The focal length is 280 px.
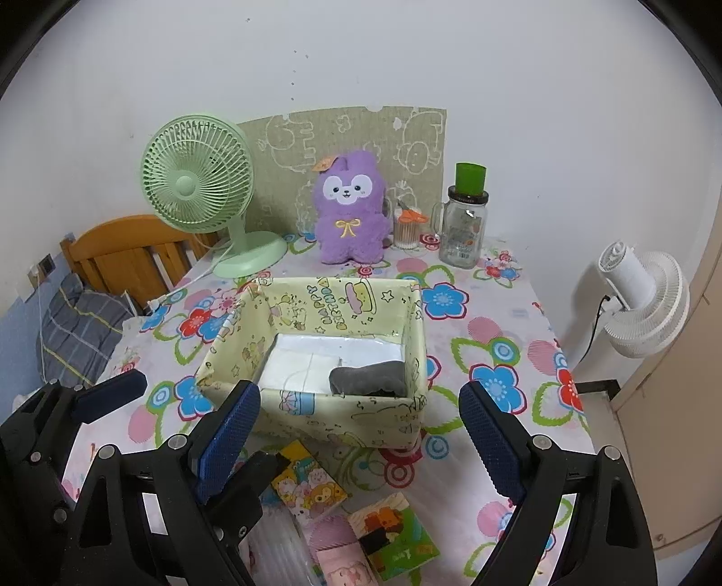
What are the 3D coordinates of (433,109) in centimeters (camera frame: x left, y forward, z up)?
(-14.3, 41.9, 38.3)

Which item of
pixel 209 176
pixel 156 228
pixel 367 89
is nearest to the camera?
pixel 209 176

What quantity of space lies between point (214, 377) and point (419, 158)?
20.39 inches

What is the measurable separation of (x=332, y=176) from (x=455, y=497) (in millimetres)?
522

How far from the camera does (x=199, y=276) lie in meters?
0.520

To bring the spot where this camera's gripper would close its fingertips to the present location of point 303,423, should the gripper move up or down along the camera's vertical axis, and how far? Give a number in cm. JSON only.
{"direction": "down", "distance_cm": 6.0}

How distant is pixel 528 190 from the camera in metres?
0.486

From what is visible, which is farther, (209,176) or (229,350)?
(209,176)

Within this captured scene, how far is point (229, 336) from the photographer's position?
25.9 centimetres

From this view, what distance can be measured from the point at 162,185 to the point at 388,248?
44.3 centimetres

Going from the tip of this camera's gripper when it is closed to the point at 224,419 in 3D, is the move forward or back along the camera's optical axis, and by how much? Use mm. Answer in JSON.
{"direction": "back", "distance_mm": 48}

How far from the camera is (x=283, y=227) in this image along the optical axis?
629 millimetres

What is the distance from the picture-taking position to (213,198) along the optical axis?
368 mm

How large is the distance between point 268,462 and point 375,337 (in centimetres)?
25.6

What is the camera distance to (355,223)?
1.544 feet

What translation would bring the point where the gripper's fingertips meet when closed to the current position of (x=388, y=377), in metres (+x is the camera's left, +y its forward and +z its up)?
(-0.027, 0.127, -0.028)

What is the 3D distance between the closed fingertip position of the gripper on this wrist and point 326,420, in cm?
10.0

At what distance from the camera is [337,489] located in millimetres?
204

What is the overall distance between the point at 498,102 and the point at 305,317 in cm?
53.6

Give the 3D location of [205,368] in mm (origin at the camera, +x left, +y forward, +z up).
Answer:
(137, 218, -53)

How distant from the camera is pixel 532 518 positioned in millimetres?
41

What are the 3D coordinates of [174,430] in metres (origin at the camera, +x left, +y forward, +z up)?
(0.226, 0.263, -0.150)

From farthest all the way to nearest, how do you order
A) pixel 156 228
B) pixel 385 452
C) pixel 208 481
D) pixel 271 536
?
1. pixel 156 228
2. pixel 385 452
3. pixel 271 536
4. pixel 208 481

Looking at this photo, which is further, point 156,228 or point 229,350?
point 156,228

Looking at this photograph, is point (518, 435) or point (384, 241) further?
point (384, 241)

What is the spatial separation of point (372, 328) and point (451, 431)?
0.153 m

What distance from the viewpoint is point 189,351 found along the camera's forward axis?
0.363m
